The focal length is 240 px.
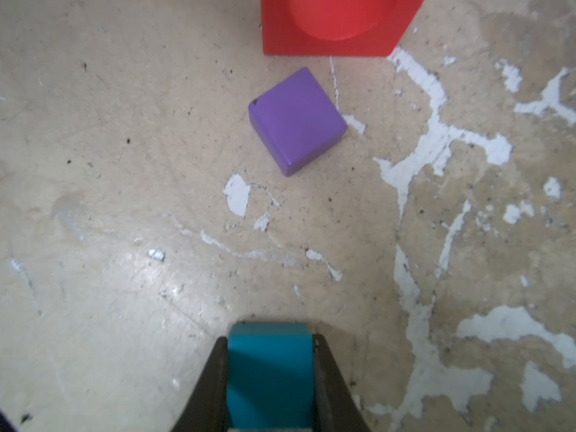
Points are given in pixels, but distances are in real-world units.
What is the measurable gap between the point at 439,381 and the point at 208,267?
104mm

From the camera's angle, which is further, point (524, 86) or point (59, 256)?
point (524, 86)

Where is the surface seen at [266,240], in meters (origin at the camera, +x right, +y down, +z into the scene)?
(-0.010, 0.010, 0.106)

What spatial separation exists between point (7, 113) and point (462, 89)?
0.216 metres

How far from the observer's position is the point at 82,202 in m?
0.101

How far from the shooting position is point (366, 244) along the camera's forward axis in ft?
0.358

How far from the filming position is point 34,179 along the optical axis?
0.330ft

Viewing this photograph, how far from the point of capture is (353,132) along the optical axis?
115 mm

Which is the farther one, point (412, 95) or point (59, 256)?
point (412, 95)

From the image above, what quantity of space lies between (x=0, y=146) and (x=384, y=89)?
7.18 inches

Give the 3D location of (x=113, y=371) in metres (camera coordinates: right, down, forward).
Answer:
(-0.073, 0.061, 0.094)

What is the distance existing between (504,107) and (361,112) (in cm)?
6.6

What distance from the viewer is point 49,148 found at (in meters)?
0.103

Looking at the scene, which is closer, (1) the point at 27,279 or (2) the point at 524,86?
(1) the point at 27,279

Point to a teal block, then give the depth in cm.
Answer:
(270, 370), 8.3 cm

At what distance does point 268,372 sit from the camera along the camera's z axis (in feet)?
0.271

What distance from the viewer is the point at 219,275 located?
0.102 metres

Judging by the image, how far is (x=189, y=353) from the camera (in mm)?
98
